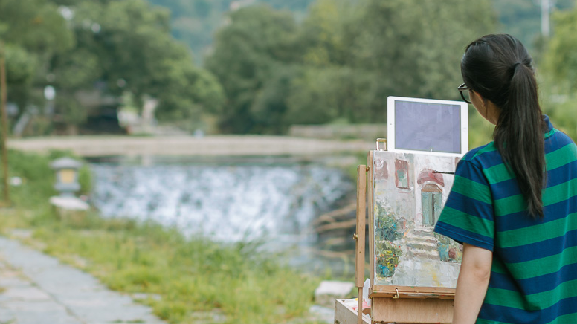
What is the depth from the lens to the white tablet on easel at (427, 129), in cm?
352.3
